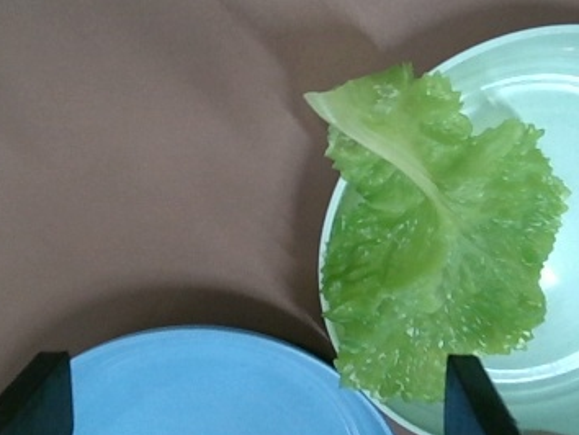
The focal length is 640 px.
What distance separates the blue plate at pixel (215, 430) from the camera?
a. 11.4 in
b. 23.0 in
a. 11.4 in
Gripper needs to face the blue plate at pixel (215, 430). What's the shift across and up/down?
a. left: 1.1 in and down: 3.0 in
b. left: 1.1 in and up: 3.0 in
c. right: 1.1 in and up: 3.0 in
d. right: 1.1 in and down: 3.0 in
a. left: 1.1 in and down: 3.0 in
